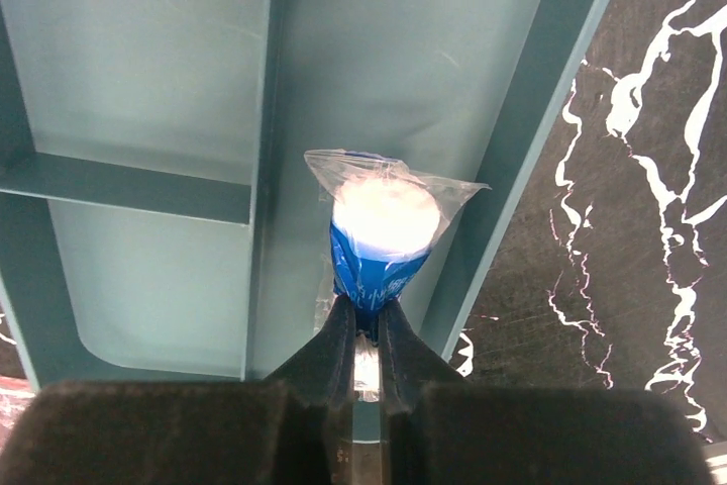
<question>The teal tray at (139, 110) sits on which side of the fingers, left or right? Answer in a sentence.</question>
<answer>In this image, the teal tray at (139, 110) sits on the gripper's left.</answer>
<question>What forward advance puts the fingertips level with the teal tray at (139, 110)? Use metres. Answer in a sentence.</question>
<answer>Moving straight along its axis, the tool tip reaches the level of the teal tray at (139, 110) after 0.039 metres.</answer>
